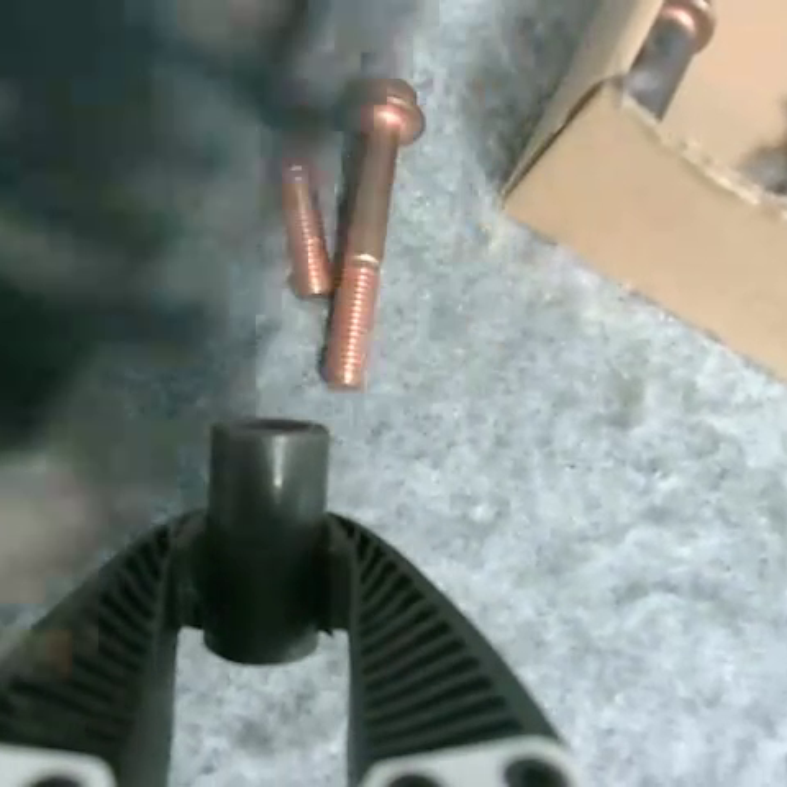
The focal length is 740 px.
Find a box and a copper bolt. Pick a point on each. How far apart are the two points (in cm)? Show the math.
Box: pixel (651, 197), depth ≈ 15.4 cm
Copper bolt: pixel (389, 115), depth ≈ 17.2 cm
Gap across the image ≈ 5.7 cm
Depth gap = 17.2 - 15.4 = 1.8 cm
Straight-line distance = sqrt(gap across the image^2 + depth gap^2) = sqrt(5.7^2 + 1.8^2) = 6.0 cm
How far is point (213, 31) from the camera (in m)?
0.182
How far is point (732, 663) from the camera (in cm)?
16.2
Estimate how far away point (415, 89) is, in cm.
18.9
